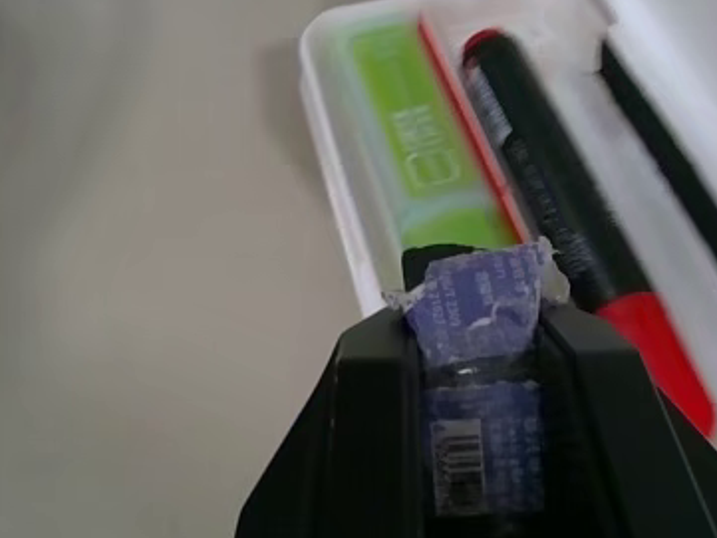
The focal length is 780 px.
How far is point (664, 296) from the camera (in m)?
0.192
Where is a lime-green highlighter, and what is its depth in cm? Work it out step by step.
Pixel: (441, 201)
Opposite edges: (372, 166), (459, 125)
Apparent size = √((459 - 372)² + (166 - 125)²) = 96 px
Physical size ≈ 2.6 cm
Depth = focal length × physical size / apparent size = 780 × 2.6 / 96 = 21.1 cm
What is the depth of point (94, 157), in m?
0.232
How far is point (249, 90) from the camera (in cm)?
25.0
